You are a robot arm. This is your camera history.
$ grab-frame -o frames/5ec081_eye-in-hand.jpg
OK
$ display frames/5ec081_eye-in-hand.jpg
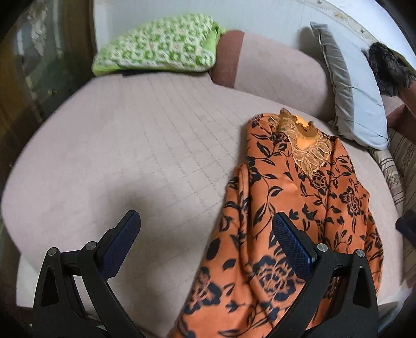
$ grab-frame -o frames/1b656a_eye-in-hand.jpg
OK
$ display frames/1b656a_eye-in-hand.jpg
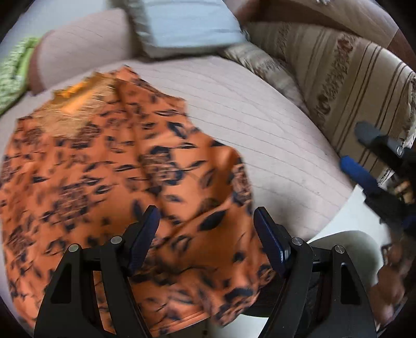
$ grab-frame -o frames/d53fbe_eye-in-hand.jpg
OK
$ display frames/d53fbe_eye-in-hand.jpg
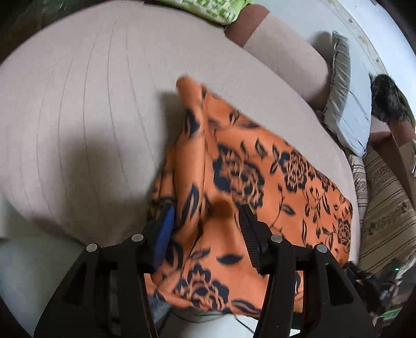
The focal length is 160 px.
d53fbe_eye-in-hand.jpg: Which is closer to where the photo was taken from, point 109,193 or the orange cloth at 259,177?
That's point 109,193.
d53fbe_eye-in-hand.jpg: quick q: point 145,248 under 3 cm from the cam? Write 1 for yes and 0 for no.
0
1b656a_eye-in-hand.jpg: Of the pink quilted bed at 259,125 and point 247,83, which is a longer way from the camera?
Point 247,83 is further away.
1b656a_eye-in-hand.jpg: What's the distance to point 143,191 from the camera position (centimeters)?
It's roughly 19.0 cm from the lens.
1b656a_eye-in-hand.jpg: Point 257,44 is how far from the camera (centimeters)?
Approximately 47.0 cm.
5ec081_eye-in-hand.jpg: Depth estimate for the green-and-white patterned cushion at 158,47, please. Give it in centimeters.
Depth: 41.4 cm.
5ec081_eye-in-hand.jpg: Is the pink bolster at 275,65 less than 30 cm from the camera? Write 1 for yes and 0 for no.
0
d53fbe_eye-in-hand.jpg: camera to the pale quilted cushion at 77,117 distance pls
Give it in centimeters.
Close to 14.7 cm.
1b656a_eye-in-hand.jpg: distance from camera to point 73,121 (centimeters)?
I'd estimate 23.4 cm.
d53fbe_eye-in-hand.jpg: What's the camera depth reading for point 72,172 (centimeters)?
Depth: 12.8 cm.
